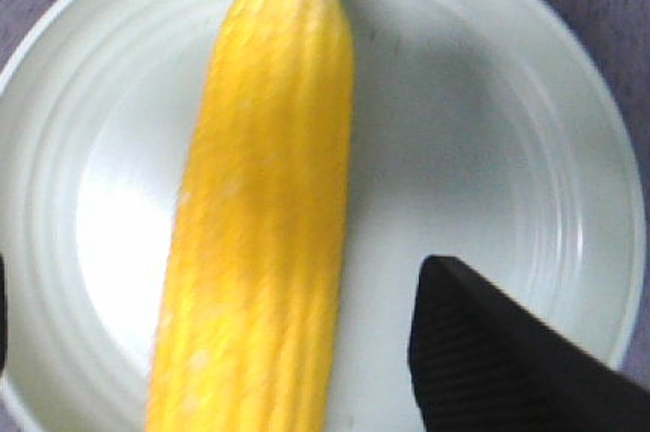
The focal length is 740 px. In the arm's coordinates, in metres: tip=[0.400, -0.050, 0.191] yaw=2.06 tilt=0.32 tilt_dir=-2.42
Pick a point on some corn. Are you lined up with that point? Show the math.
Corn: at (251, 291)
Where the gripper would land: (241, 218)
Error right in the image: about 0.003 m
Error up in the image: about -0.020 m
Image right, in the arm's axes = (cos(yaw), sin(yaw)) = (cos(2.06), sin(2.06)) = (-0.470, 0.883)
Image up, in the arm's axes = (-sin(yaw), cos(yaw)) = (-0.883, -0.470)
Move = error right * image right + error up * image up = 0.003 * (-0.470, 0.883) + (-0.020) * (-0.883, -0.470) = (0.016, 0.012) m
Goal = tip + move = (0.400, -0.050) + (0.016, 0.012) = (0.416, -0.038) m
Distance to move = sqrt(0.016^2 + 0.012^2) = 0.02000 m
Lined up (within 0.02 m)? 0.02000 >= 0.02, so no
